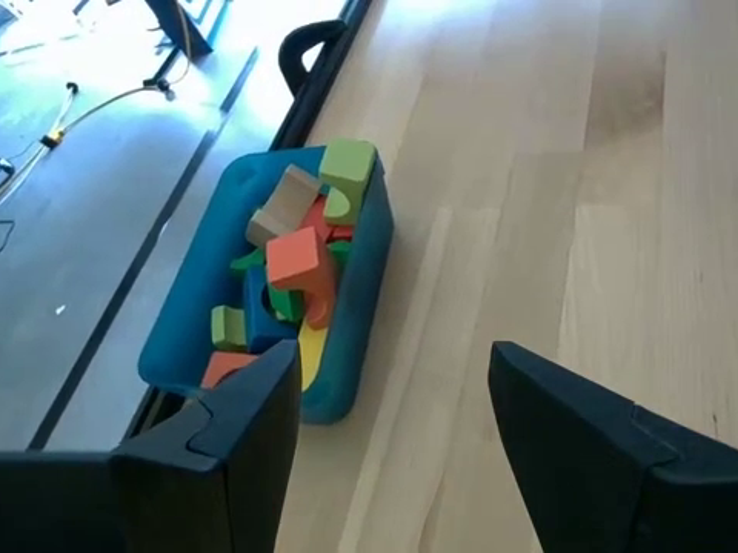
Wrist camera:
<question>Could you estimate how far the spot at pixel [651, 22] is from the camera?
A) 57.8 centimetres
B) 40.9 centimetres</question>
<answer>B</answer>
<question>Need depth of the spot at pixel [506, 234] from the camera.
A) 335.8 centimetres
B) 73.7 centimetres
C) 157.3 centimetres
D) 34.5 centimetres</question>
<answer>D</answer>
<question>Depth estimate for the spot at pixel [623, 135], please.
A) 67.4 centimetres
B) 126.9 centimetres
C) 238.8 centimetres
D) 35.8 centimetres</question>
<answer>D</answer>
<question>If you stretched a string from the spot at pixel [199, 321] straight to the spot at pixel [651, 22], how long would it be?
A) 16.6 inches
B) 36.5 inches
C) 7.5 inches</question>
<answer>A</answer>
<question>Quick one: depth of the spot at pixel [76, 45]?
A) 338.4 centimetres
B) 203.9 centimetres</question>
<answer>A</answer>
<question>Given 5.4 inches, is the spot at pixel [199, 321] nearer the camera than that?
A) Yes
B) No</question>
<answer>B</answer>
